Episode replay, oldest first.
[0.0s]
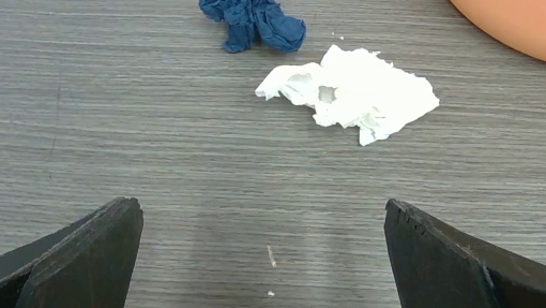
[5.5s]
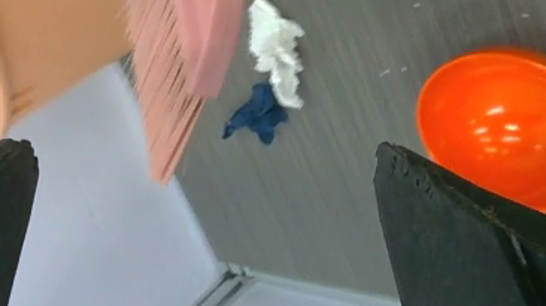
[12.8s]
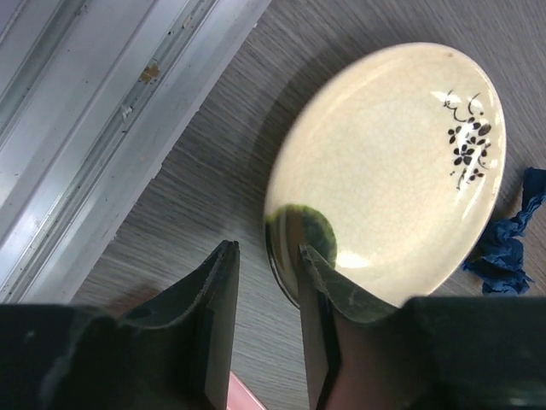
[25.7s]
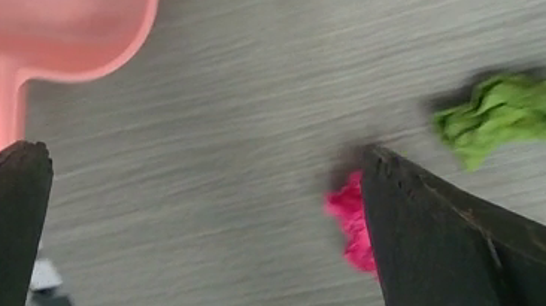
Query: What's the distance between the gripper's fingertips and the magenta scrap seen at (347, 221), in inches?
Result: 6.0 inches.
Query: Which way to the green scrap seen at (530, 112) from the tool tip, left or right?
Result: Right.
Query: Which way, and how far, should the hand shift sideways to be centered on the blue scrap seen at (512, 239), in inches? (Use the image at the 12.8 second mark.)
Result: Right 6.6 inches.
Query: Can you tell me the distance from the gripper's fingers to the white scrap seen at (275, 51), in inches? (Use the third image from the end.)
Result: 14.5 inches.
